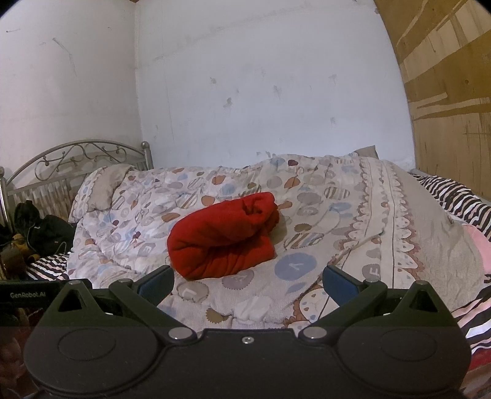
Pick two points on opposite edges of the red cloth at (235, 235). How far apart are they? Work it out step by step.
Physical span ≈ 19.5 cm
Endpoints: (169, 252), (274, 226)
Apparent span = √((274 - 169)² + (252 - 226)²) = 108 px
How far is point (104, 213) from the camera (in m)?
0.911
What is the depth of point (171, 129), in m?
1.904
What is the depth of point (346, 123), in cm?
143.0
